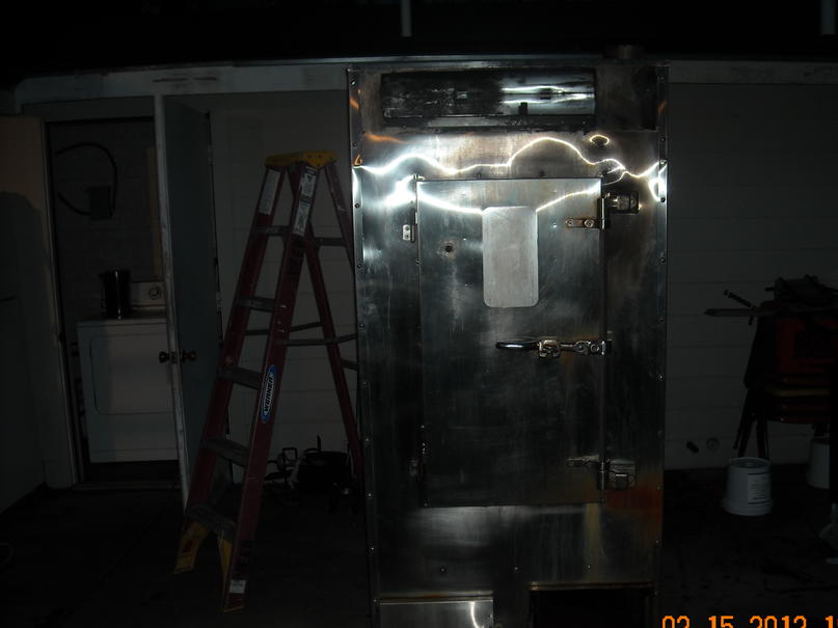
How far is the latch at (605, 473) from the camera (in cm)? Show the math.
Edge pixels: (568, 464), (636, 474)
Actual size ≈ 20.6 cm
Apparent size = √((636 − 568)² + (474 − 464)²) = 69 px
Focal length ≈ 950 px
Depth = focal length × actual size ÷ apparent size = 950 × 20.6 ÷ 69 = 283.6 cm
